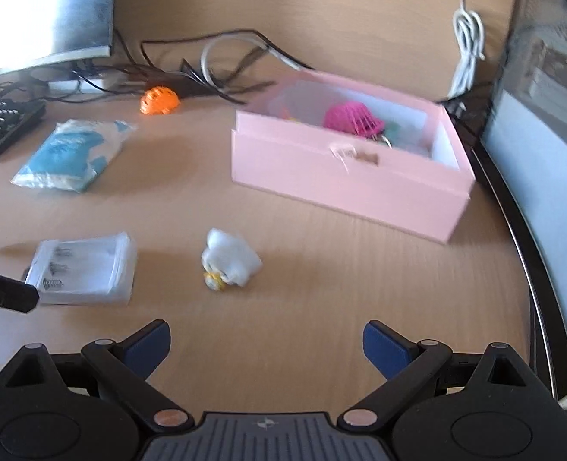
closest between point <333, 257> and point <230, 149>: point <333, 257>
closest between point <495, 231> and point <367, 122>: point <495, 231>
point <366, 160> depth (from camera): 0.235m
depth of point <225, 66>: 0.486m
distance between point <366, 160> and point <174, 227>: 0.155m
